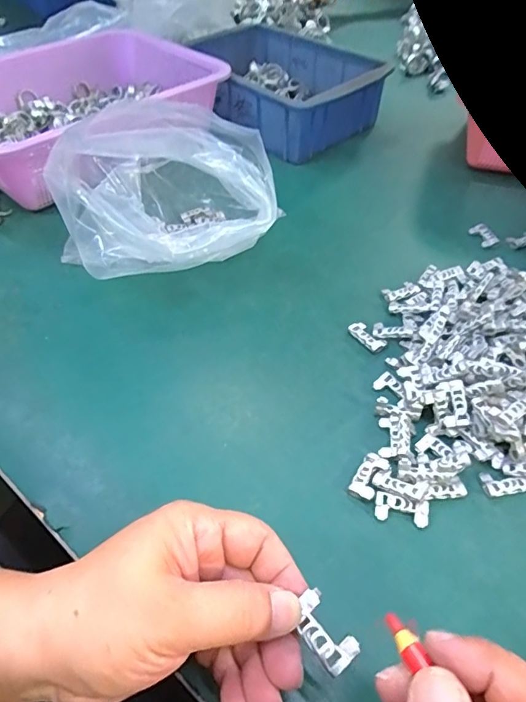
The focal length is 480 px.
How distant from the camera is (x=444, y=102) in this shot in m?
0.672

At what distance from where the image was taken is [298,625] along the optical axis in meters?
0.195

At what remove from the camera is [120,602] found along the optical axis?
7.02 inches

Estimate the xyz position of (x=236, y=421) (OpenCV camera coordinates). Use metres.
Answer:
(-0.018, 0.048, 0.327)

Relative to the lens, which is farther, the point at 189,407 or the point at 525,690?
the point at 189,407

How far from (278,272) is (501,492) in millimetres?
250

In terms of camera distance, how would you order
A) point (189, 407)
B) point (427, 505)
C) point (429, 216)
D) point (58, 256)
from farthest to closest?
point (429, 216) > point (58, 256) > point (189, 407) > point (427, 505)

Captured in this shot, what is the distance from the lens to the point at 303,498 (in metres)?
0.287

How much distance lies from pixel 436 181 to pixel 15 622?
54.3cm

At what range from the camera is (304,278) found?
16.80 inches

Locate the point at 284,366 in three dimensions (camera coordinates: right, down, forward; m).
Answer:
(0.016, 0.011, 0.359)

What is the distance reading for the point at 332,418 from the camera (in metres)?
0.327

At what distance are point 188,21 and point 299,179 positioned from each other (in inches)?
11.89

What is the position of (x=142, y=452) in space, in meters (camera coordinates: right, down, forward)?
(-0.079, 0.066, 0.313)

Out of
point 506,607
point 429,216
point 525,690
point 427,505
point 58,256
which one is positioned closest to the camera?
point 525,690

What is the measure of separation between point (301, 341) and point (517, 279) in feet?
0.637

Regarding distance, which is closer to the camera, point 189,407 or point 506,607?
point 506,607

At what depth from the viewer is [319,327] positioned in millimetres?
386

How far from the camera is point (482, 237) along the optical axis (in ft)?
1.514

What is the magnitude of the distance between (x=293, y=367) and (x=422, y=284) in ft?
0.468

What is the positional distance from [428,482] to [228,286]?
0.749 ft

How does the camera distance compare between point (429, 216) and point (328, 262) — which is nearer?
point (328, 262)

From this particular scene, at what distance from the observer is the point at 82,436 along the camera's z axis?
318 millimetres
